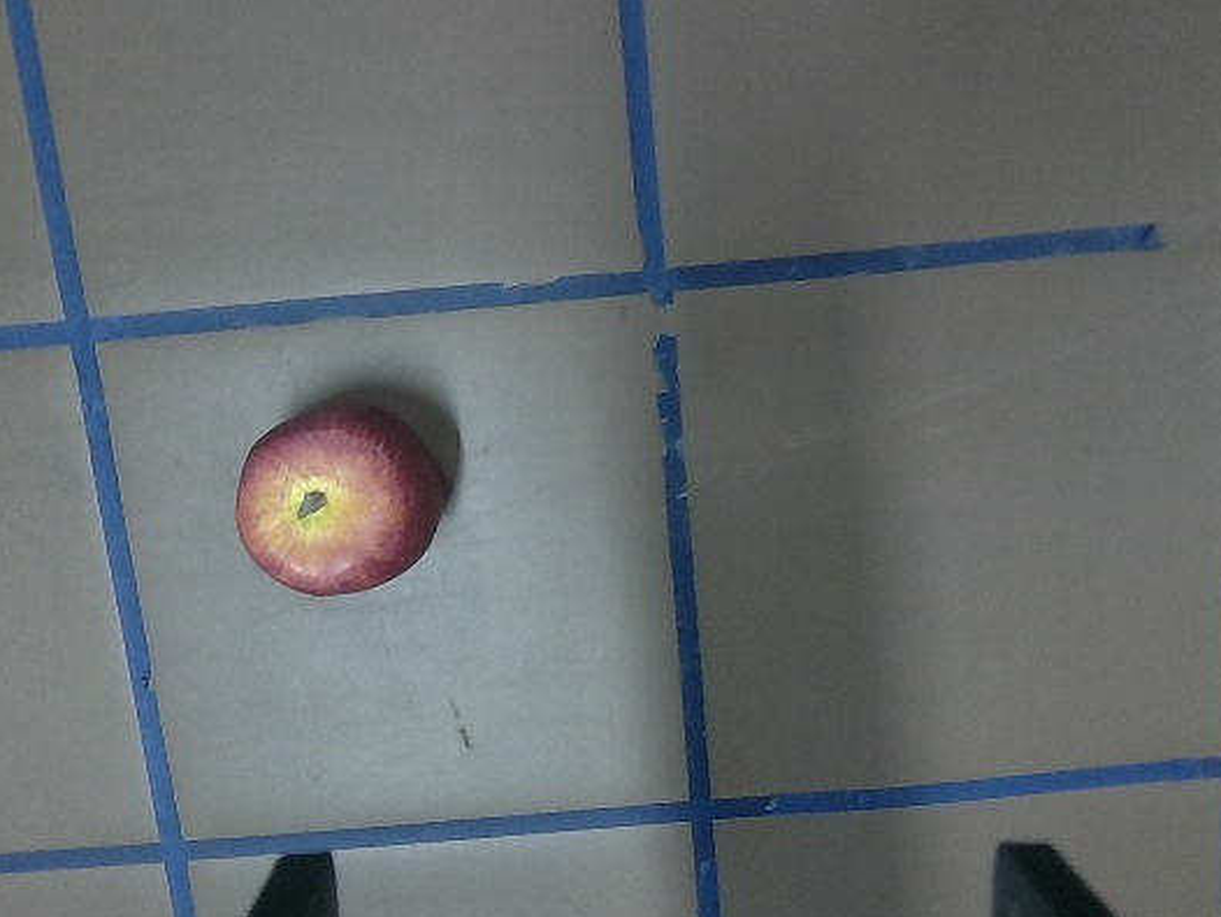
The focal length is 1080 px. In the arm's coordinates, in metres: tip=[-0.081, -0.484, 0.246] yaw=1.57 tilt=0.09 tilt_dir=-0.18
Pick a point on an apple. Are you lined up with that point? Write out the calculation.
Apple: at (340, 504)
Going straight down, the gripper lands at: (619, 482)
Offset right in the picture ≈ -0.104 m
Offset up in the picture ≈ 0.005 m, ignoring height (the point only appears below the landing spot because of the viewpoint)
Picture right, in the arm's axes = (cos(yaw), sin(yaw)) = (cos(1.57), sin(1.57)) = (0.001, 1.000)
Picture up, in the arm's axes = (-sin(yaw), cos(yaw)) = (-1.000, 0.001)
Move = offset right × picture right + offset up × picture up = -0.104 × (0.001, 1.000) + 0.005 × (-1.000, 0.001) = (-0.005, -0.104) m
Goal = tip + move = (-0.081, -0.484) + (-0.005, -0.104) = (-0.086, -0.588) m
Distance to move = √((-0.005)² + (-0.104)²) = 0.104 m
Lined up (within 0.02 m)? 0.104 ≥ 0.02, so no
